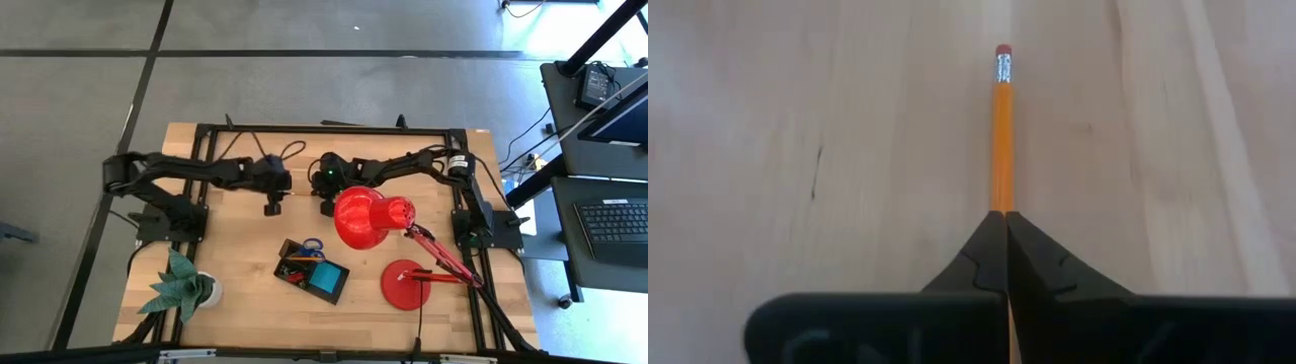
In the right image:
the yellow pencil at (1001, 132) distance from viewpoint ... 10 centimetres.
estimated depth of the eraser at (1003, 49) ... 11 centimetres.
distance from camera to the point at (879, 76) ... 11 centimetres.
the point at (859, 84) z distance from camera ... 11 centimetres.
Distance (the eraser at (1003, 49), the yellow pencil at (1001, 132)) ... 3 centimetres.
the point at (799, 141) depth from viewpoint ... 10 centimetres.
distance from camera to the point at (786, 59) ... 11 centimetres.
